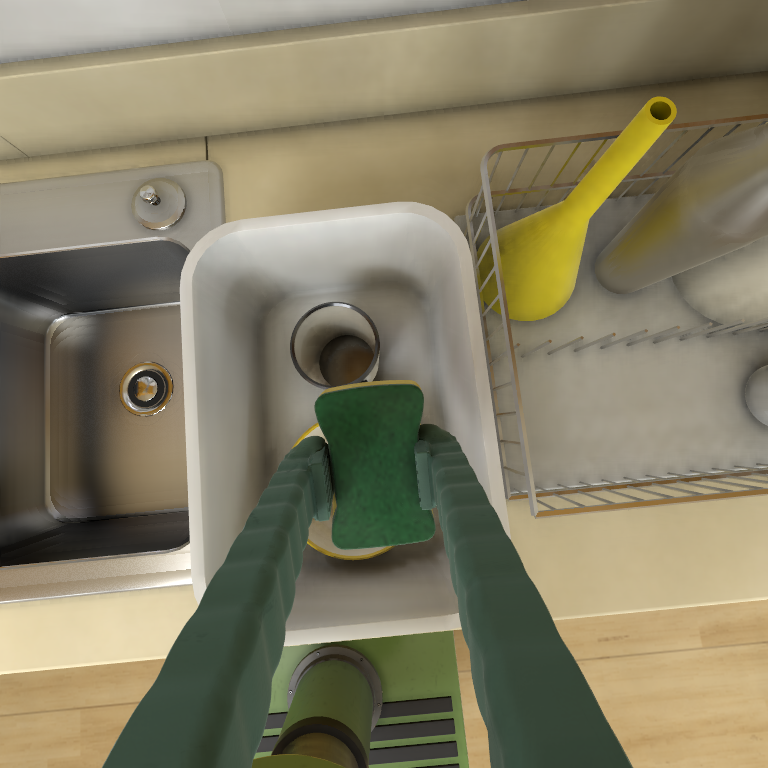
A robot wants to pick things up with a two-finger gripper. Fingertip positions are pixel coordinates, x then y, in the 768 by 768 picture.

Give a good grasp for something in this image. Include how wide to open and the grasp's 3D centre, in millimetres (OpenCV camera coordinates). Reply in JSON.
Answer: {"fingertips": [[143, 212], [167, 188]], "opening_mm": 41, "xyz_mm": [-278, -223, 446]}

